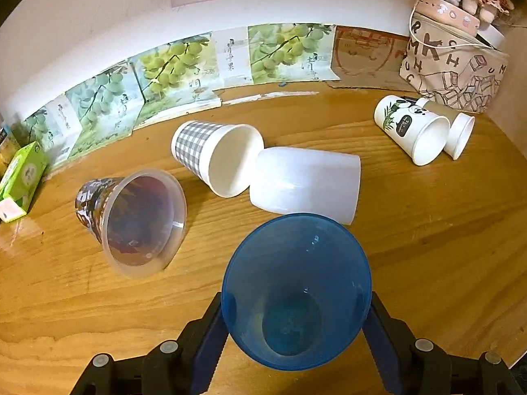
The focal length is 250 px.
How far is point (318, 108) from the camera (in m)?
0.333
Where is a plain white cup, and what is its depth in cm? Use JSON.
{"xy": [292, 180], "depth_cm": 19.5}
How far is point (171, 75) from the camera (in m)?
0.337
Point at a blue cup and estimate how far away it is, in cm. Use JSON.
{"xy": [296, 288], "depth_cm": 9.6}
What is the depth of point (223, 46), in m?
0.323
